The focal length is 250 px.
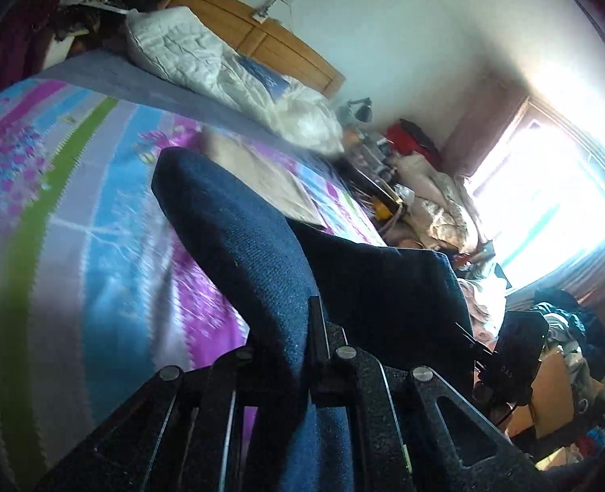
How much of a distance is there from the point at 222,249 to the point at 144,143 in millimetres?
445

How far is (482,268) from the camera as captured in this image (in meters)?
1.354

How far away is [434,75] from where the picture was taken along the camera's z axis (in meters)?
1.545

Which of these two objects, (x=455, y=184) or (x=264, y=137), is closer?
(x=264, y=137)

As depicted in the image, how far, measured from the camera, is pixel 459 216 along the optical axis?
4.780ft

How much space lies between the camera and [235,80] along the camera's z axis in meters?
0.921

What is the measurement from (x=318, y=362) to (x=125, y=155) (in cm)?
43.9

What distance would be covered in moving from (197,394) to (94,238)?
253 mm

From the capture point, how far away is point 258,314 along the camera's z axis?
84 millimetres

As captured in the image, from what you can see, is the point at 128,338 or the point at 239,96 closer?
the point at 128,338

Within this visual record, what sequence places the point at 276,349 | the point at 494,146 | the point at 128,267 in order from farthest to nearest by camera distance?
1. the point at 494,146
2. the point at 128,267
3. the point at 276,349

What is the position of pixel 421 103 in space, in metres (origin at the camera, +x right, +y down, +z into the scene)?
(1.098, -1.293, 1.776)

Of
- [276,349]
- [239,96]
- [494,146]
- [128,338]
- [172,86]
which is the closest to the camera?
[276,349]

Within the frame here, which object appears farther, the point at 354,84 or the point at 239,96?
the point at 354,84

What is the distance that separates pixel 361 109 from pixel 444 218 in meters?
0.950

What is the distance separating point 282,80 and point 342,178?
0.666 m

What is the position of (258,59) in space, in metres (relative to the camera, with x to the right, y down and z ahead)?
(-0.277, -1.211, 1.249)

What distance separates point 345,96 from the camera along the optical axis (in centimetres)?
164.9

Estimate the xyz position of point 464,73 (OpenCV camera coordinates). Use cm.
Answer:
(153.8, -161.0, 149.6)

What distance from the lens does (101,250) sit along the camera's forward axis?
204 mm

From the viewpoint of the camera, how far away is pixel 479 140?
1504 millimetres

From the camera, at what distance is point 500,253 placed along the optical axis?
1377mm

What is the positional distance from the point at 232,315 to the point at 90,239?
0.637 feet
